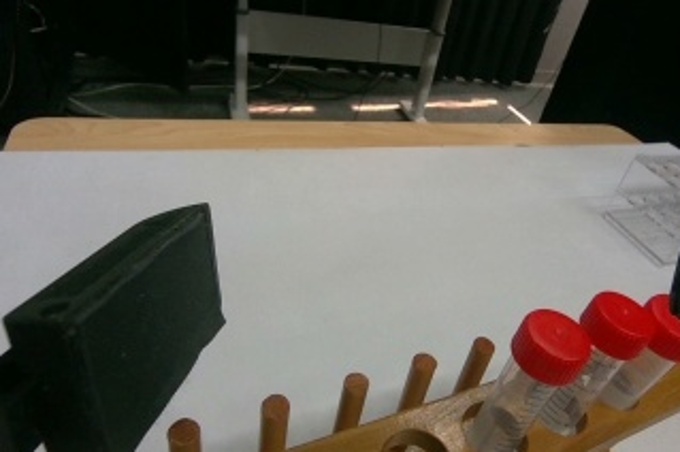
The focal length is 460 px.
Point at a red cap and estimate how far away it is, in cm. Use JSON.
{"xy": [548, 344], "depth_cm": 13.1}
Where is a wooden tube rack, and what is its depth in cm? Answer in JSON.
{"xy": [421, 433], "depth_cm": 15.2}
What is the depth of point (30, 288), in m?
0.260
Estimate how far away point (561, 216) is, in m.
0.454
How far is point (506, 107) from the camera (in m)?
2.469
